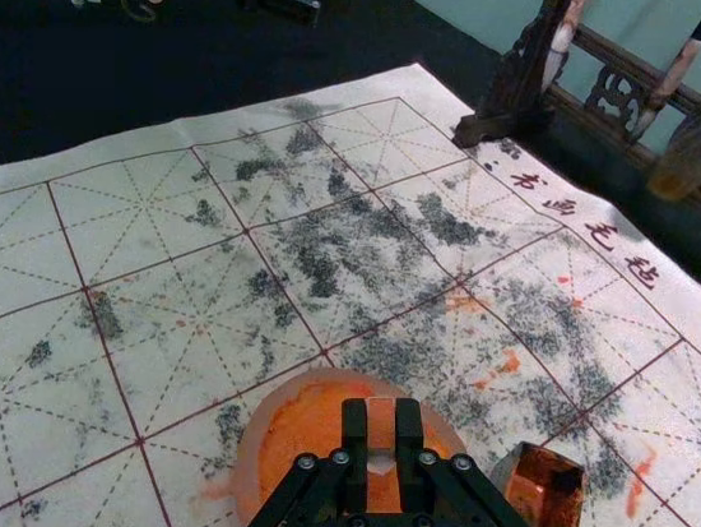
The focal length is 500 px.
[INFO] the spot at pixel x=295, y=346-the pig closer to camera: no pig visible
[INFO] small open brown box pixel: x=547, y=495
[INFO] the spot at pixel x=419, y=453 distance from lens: 139 mm
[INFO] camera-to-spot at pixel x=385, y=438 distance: 151 mm
